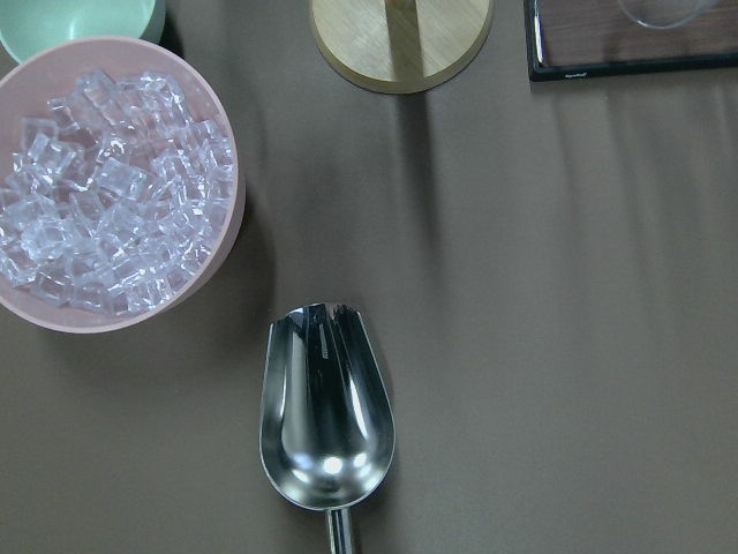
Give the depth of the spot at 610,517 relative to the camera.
39.1 cm, roughly.
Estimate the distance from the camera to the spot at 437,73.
It's about 42.3 cm away.
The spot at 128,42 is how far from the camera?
Roughly 36.1 cm from the viewpoint.
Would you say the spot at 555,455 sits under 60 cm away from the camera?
yes
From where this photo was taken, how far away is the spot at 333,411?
39.2 cm from the camera.
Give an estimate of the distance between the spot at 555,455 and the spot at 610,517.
The distance is about 5.8 cm.
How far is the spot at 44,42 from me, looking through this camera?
Estimated at 44.8 cm.
